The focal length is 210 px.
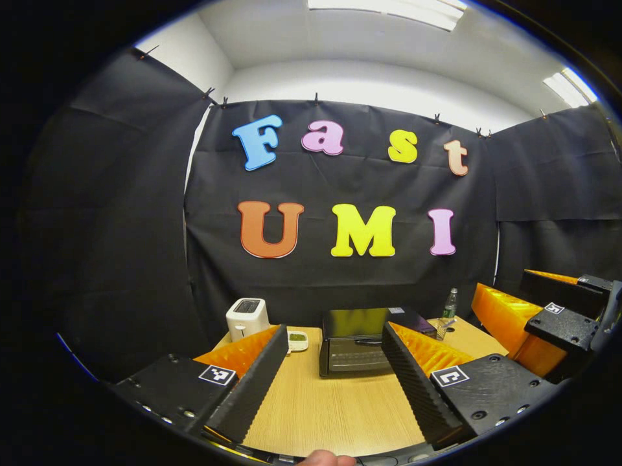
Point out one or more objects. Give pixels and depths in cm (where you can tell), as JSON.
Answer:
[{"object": "wooden table", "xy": [331, 408]}, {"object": "white toaster", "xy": [246, 317], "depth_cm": 59.8}, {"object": "bottle", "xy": [451, 303], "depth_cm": 65.8}, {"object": "black electric oven", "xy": [354, 353], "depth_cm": 42.9}]

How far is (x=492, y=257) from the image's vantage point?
2.573 feet

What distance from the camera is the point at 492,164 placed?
2.656 feet

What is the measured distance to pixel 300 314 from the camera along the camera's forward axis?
903 millimetres

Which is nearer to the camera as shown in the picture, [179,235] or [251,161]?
[179,235]

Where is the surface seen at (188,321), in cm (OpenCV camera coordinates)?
(-59.5, 45.4, 75.9)

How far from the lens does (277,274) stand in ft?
3.010

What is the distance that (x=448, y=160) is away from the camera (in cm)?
87.2

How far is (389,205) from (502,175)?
74.1cm

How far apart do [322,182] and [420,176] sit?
495 mm

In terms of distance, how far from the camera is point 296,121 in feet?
3.049

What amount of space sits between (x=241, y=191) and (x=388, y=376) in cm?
99.8

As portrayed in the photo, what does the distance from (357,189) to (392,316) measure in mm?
653

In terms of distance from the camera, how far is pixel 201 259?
875mm

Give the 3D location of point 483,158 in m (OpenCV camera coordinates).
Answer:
(0.993, -0.527, 0.837)

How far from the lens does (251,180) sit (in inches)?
36.29

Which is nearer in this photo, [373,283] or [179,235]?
[179,235]
